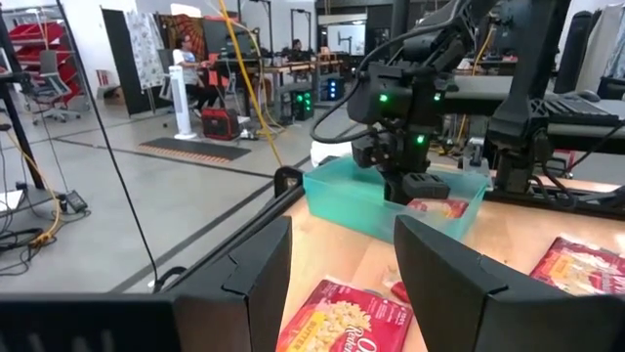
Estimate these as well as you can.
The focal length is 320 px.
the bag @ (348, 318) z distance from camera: 1.0 ft
